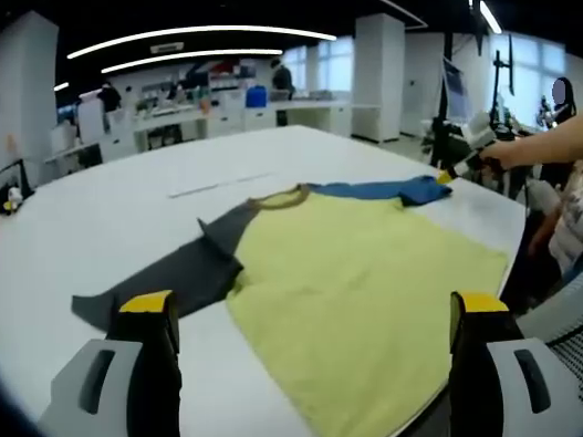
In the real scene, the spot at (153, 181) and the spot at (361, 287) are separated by 0.606 m, point to point.
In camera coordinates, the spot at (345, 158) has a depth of 0.703 m.
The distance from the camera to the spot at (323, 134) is 1.024 m.
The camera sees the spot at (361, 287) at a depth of 0.282 m.
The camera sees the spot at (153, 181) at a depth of 0.588 m.
